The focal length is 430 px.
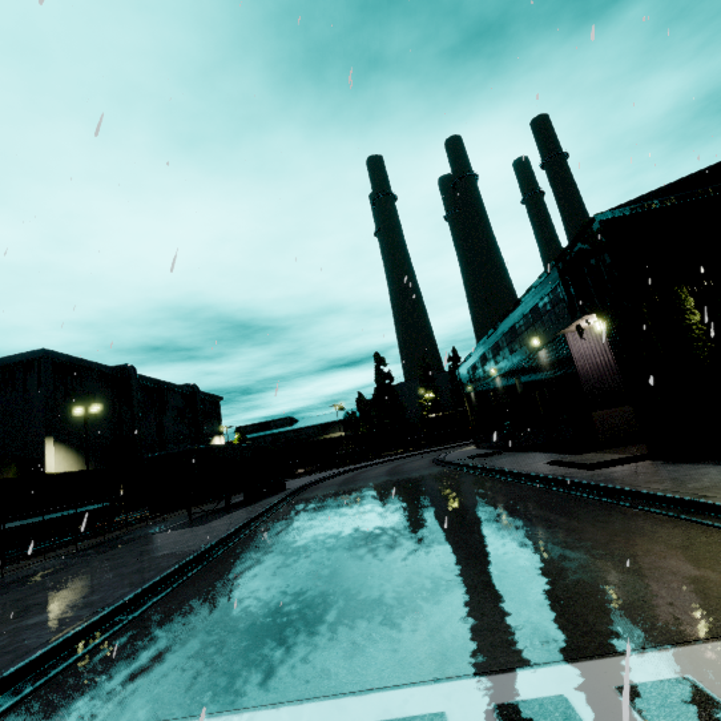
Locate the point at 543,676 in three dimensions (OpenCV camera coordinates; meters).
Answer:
(1.71, 2.99, 4.28)

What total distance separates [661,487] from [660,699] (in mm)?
7785

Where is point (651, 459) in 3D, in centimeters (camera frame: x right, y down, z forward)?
(937, 322, 1455)

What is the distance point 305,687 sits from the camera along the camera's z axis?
4.78 m

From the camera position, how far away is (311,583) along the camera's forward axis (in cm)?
856

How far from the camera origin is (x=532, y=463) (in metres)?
19.9

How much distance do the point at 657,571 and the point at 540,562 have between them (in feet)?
5.56

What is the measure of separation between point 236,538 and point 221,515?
8.25 m

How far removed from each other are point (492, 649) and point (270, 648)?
9.67 ft

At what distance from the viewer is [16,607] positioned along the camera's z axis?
32.5ft

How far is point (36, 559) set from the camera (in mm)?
18737

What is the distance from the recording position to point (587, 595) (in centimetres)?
588

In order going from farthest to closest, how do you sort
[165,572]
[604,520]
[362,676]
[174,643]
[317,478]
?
[317,478] → [165,572] → [604,520] → [174,643] → [362,676]

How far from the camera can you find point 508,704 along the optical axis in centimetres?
396

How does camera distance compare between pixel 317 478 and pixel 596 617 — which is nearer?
pixel 596 617

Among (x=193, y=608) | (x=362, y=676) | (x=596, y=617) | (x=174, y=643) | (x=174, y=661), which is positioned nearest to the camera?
(x=362, y=676)

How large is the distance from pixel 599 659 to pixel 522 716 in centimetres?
116

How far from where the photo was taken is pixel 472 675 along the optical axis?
4499 mm

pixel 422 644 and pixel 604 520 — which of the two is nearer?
pixel 422 644

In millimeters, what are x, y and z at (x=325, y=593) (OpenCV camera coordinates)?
(-657, 4178, 7778)

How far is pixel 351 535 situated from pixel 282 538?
117 inches

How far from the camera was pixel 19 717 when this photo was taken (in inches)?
203

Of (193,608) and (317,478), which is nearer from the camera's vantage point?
(193,608)
